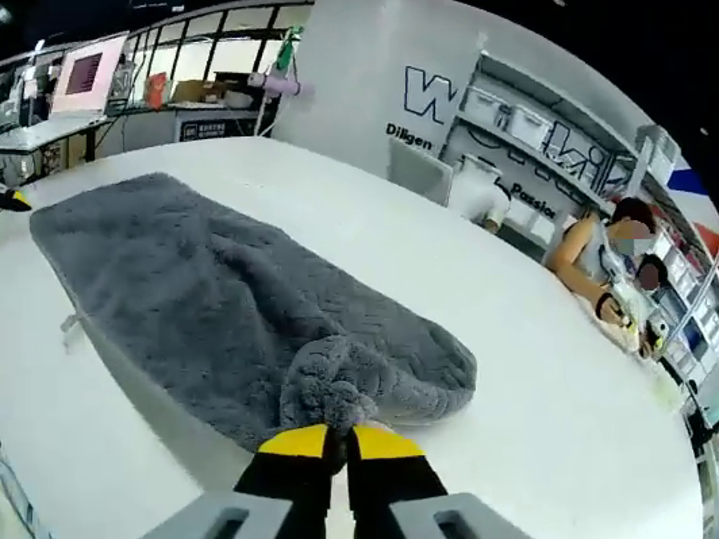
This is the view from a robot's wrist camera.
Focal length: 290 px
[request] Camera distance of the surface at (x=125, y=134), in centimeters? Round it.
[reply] 129 centimeters
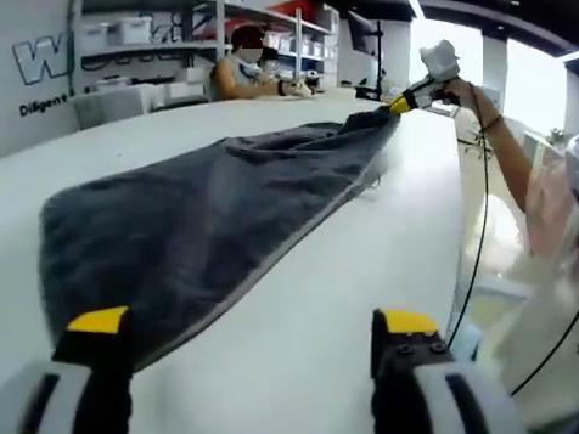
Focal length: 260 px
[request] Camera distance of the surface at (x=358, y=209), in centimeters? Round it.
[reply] 30 centimeters
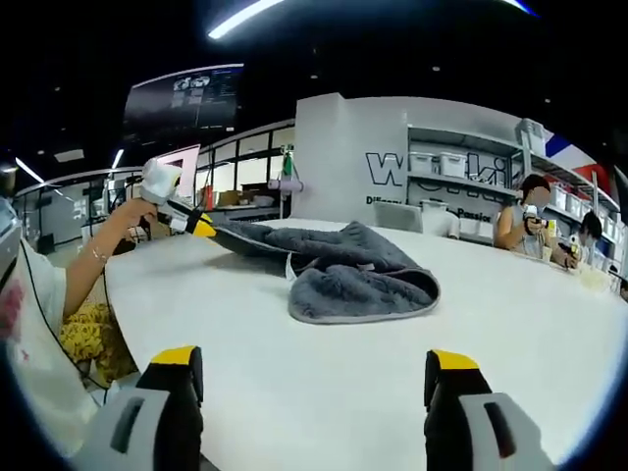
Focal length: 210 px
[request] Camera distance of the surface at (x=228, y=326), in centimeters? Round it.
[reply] 21 centimeters
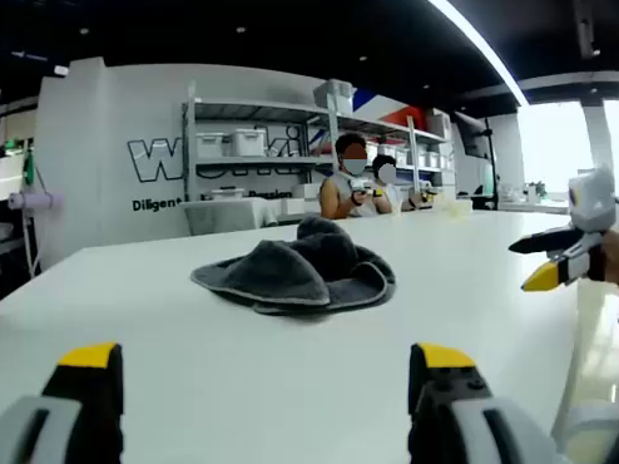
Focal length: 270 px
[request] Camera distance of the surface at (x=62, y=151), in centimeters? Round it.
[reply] 156 centimeters
